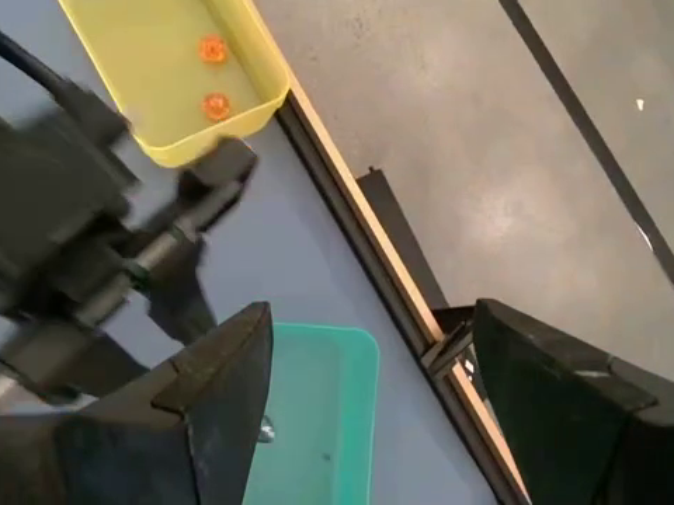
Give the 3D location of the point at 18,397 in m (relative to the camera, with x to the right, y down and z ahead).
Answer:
(-0.112, 0.051, 0.157)

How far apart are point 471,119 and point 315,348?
127.7cm

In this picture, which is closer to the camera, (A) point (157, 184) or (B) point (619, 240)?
(A) point (157, 184)

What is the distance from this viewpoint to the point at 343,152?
4.378ft

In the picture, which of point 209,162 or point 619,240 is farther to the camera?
point 619,240

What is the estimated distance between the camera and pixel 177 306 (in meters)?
0.190

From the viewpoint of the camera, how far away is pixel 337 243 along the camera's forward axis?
41.4 cm

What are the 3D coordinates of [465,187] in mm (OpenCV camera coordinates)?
(398, -203, 1428)

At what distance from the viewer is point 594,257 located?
1.524 m

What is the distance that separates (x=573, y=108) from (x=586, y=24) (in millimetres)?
354

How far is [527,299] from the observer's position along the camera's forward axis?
142.8cm

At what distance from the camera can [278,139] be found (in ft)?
1.364

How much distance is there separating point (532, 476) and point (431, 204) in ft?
4.400

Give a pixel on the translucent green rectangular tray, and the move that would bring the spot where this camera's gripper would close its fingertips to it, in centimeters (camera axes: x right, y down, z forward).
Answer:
(318, 407), offset (-2.4, 11.3, 27.6)

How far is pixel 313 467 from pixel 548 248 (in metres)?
1.317

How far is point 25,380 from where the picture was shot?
15.2 cm

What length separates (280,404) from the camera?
1.239ft

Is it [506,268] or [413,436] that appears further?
[506,268]
